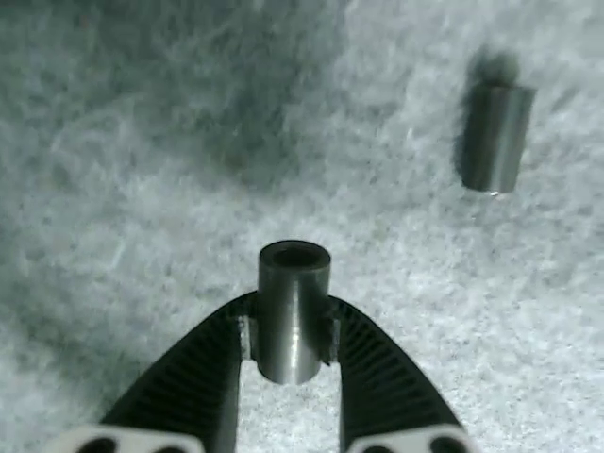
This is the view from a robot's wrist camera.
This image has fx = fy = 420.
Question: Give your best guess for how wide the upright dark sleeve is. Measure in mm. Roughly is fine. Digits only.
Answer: 23

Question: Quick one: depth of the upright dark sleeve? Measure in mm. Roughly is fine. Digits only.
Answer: 103

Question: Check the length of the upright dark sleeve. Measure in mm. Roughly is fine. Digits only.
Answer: 37

